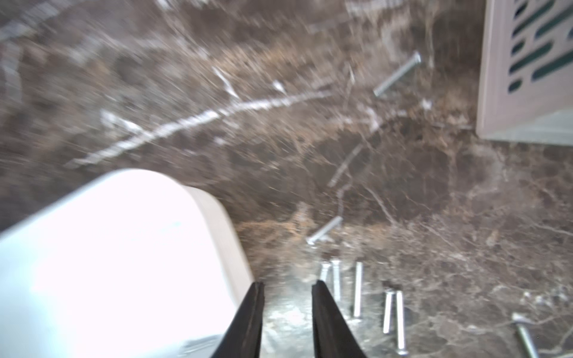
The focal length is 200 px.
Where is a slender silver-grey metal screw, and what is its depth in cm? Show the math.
Position in the image: (359, 264)
Edge pixels: (356, 317), (359, 261)
Apparent size = √((359 - 356)² + (317 - 261)²) = 56 px
True size ≈ 4.3 cm
Depth = focal length · true size / apparent size = 200 · 4.3 / 56 = 15.4 cm
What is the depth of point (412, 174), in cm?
16.4
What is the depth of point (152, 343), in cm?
18.6
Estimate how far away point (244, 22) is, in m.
0.191
